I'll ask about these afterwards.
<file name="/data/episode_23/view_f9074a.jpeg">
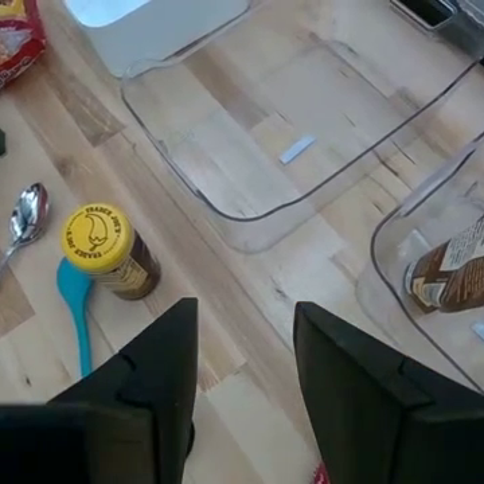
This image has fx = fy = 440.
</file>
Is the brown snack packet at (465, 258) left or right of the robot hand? Right.
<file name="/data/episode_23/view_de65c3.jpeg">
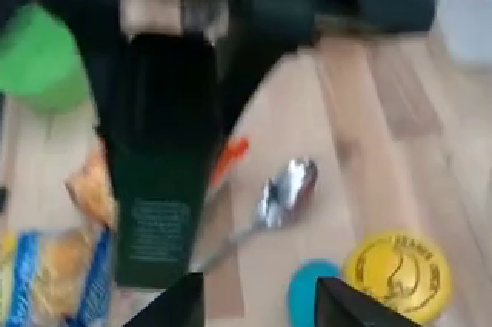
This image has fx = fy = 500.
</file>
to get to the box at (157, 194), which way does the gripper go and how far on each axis Left by 29 millimeters, up by 6 millimeters, forward by 53 millimeters.
